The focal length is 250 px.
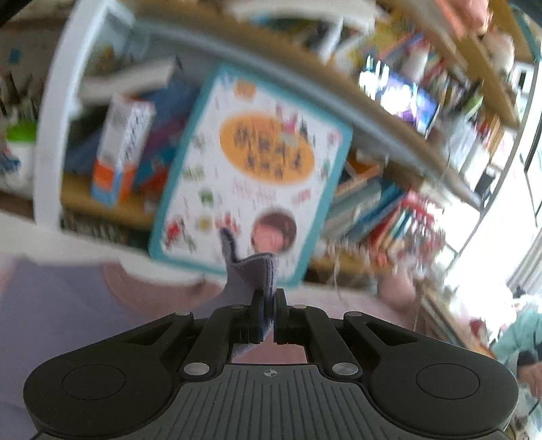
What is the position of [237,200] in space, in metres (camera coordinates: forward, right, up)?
(0.344, -0.047, 0.045)

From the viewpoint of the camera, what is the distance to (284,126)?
340 mm

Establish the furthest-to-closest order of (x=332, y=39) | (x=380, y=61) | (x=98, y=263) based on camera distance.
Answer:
(x=380, y=61) > (x=332, y=39) > (x=98, y=263)

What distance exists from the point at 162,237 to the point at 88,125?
0.22 meters

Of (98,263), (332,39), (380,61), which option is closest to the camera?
(98,263)

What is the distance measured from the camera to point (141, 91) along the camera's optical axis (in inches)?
10.72

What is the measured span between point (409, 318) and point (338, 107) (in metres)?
0.46

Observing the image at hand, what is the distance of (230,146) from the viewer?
1.050 ft

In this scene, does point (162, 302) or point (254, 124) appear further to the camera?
point (254, 124)

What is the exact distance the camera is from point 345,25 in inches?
12.02

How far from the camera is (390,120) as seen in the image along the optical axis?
0.35m

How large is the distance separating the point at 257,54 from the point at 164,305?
1.233ft

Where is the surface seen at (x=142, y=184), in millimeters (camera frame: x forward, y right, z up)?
(356, -203, 77)

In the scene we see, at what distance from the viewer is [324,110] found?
35.6cm

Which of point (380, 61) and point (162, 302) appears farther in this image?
point (380, 61)

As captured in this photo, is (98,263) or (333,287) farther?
(333,287)

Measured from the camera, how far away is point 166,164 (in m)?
0.35

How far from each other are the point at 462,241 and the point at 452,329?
0.36 metres

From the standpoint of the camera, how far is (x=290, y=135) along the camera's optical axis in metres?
0.35

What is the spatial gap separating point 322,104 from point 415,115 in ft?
0.56

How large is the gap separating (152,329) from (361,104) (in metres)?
0.41

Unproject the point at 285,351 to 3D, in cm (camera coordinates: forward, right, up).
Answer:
(27.3, 1.6, -13.8)

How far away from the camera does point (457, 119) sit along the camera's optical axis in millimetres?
348
